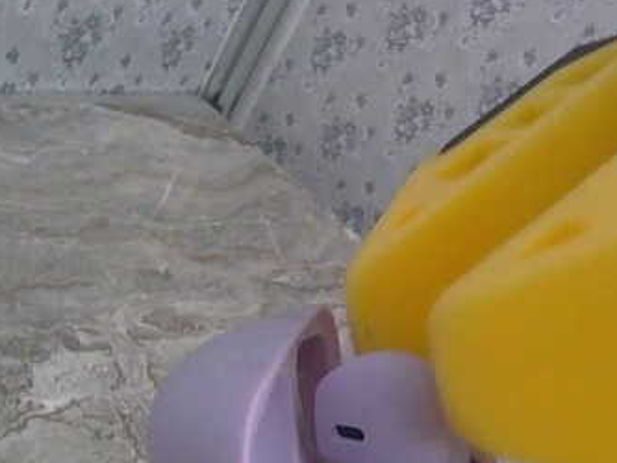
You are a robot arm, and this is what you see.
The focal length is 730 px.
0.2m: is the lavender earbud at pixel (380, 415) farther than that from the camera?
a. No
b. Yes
a

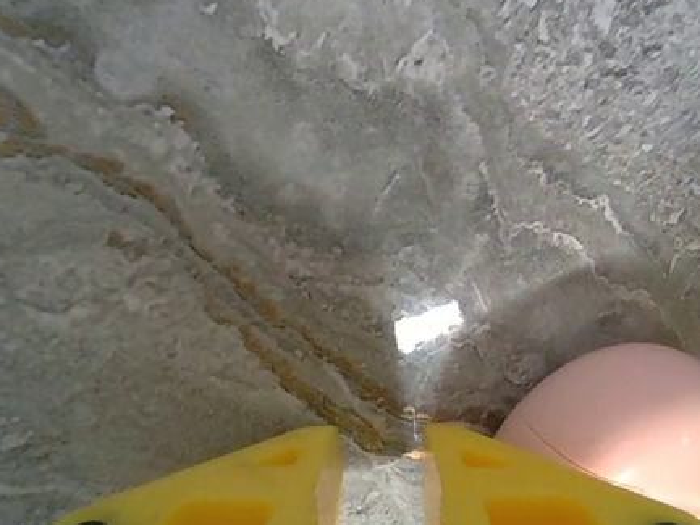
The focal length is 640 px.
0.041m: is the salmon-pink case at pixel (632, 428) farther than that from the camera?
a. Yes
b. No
a

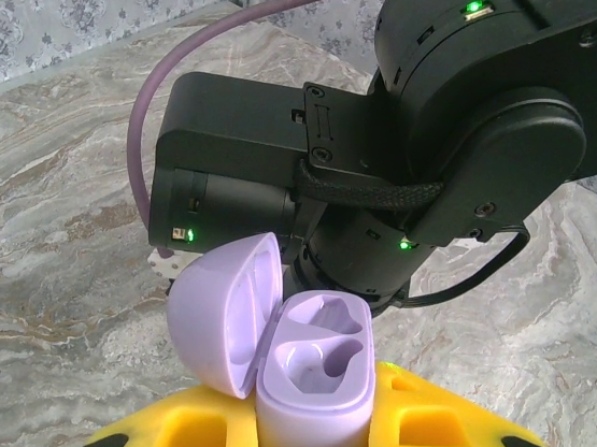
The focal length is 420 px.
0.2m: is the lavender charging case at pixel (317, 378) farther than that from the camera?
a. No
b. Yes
a

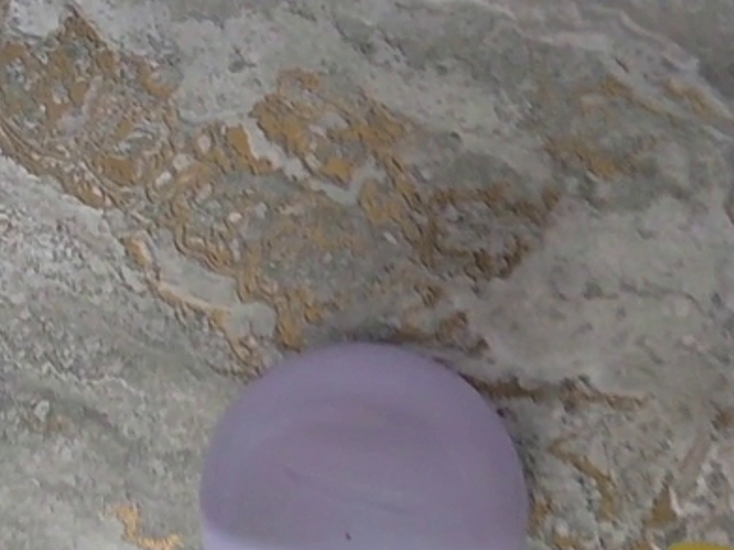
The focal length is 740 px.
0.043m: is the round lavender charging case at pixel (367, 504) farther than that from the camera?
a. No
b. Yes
b

